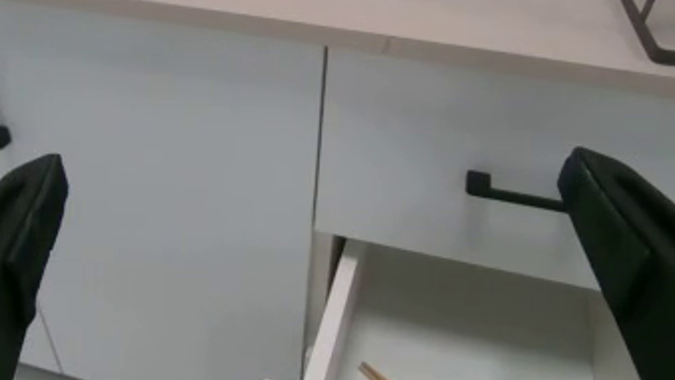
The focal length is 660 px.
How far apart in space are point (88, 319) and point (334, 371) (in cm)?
38.4

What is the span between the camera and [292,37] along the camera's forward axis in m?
0.525

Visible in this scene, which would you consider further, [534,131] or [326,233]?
[326,233]

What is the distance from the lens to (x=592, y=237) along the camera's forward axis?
129 mm

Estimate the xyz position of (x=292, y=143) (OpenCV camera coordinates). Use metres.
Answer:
(-0.043, -0.044, 0.610)

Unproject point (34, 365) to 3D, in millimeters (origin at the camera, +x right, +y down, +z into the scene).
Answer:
(-466, 269, 951)

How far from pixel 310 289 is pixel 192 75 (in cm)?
28.0

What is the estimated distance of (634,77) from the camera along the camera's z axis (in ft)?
1.630

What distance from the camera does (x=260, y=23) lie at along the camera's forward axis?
524 mm

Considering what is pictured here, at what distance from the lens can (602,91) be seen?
20.66 inches

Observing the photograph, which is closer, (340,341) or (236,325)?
(340,341)

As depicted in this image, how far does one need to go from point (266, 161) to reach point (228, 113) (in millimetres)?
60

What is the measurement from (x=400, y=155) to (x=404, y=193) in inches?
1.69

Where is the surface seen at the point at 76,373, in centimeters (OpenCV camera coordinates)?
(-39.4, 27.6, 94.0)

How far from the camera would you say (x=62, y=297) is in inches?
32.67

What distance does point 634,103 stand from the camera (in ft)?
1.727

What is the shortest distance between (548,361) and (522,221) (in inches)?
10.37

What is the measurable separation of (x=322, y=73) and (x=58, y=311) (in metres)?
0.538

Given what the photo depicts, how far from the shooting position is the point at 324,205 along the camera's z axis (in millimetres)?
649

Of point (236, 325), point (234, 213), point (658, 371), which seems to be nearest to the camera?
point (658, 371)

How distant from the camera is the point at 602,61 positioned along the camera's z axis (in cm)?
50.1

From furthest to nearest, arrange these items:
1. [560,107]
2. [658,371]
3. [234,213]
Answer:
1. [234,213]
2. [560,107]
3. [658,371]

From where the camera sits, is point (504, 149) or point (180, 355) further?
point (180, 355)
